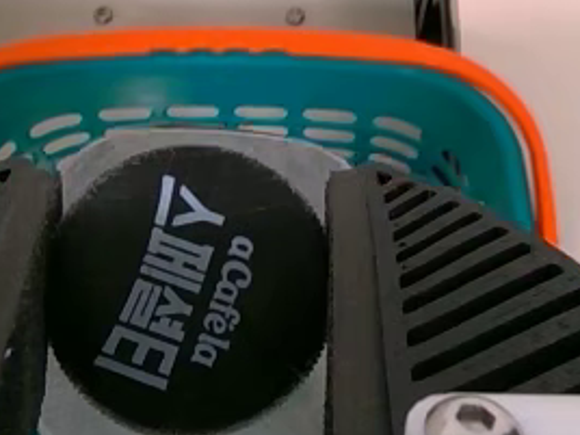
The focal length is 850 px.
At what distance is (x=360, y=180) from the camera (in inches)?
4.63

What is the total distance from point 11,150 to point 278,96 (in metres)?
0.14

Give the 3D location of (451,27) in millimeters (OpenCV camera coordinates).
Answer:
(84, -100, 435)

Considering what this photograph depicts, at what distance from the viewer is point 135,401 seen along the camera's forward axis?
11.1 centimetres

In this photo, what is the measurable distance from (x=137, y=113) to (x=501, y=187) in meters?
0.18

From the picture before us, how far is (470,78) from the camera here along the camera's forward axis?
359 mm

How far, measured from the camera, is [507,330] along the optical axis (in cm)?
9.1

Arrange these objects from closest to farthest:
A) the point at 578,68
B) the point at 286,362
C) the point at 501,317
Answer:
the point at 501,317
the point at 286,362
the point at 578,68

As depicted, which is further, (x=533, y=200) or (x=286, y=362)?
(x=533, y=200)

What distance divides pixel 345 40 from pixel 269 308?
283 mm

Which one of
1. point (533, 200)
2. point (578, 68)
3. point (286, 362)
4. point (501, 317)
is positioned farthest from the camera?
point (578, 68)

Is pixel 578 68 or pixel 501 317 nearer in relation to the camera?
pixel 501 317

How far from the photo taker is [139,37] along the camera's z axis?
385 millimetres

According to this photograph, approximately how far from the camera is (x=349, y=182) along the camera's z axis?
0.384ft

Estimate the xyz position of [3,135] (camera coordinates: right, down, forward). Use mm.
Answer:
(-138, -40, 399)

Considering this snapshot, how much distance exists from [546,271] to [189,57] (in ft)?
1.00

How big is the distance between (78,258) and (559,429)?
0.215ft

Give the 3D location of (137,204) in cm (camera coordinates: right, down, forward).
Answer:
(-2.0, -0.2, 11.3)

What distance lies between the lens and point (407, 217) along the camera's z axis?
4.34 inches

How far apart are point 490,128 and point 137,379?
0.881 feet

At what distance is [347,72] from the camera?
38.2cm

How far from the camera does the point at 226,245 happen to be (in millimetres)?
112
